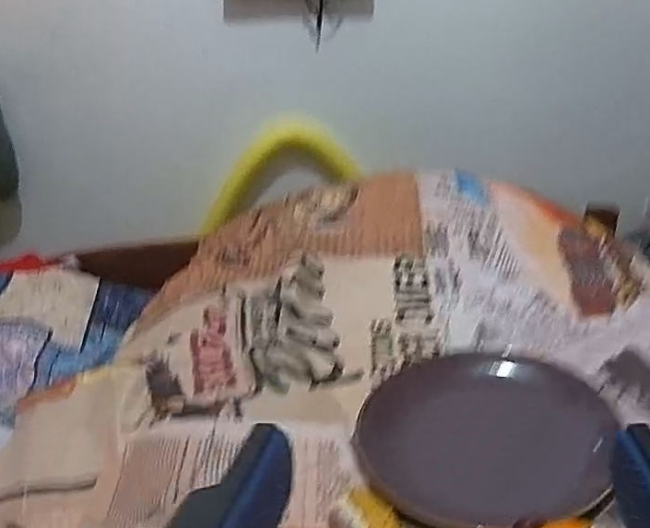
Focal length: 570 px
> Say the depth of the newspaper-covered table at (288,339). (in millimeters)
~577 millimeters.
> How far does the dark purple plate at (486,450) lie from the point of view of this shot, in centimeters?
~37.8 centimeters.
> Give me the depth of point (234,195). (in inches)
~64.3 inches.
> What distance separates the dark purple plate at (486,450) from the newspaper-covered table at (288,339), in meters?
~0.256 meters.
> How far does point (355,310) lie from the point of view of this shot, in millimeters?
~629 millimeters.
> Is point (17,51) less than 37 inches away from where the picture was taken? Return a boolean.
False
